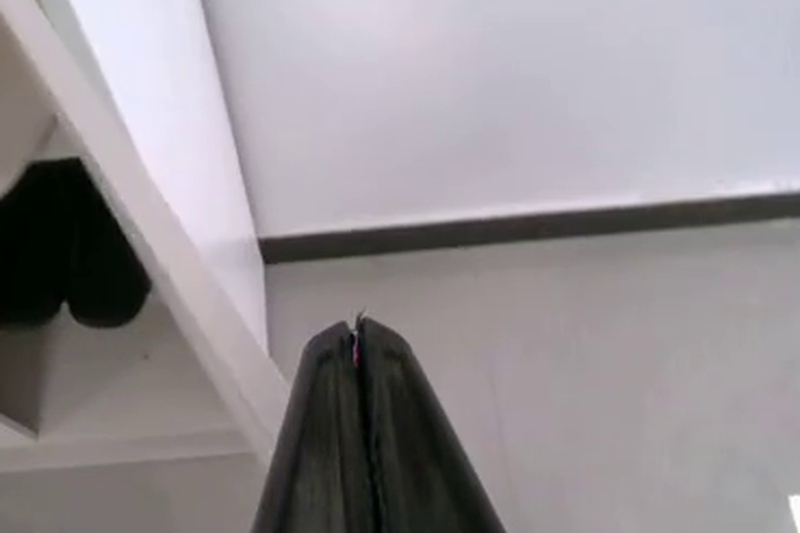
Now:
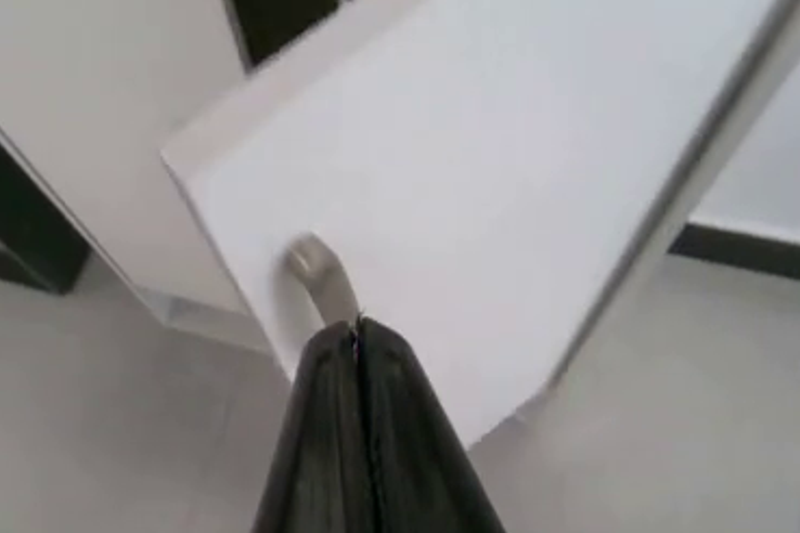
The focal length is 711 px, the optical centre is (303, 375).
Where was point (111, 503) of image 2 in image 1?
out of view
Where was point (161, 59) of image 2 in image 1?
out of view
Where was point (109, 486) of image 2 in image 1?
out of view
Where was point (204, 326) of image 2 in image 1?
out of view
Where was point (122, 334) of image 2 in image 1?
out of view
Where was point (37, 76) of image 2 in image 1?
out of view
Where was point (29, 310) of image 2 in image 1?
out of view
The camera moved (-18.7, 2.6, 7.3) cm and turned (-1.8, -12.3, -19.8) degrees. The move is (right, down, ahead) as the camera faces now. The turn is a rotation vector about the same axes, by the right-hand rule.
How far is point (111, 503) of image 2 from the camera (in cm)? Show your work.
Same point in image 1: out of view, so can't triangulate
Depth ~ 111.2 cm
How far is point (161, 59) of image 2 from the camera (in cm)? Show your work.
Same point in image 1: out of view, so can't triangulate
Depth ~ 50.6 cm
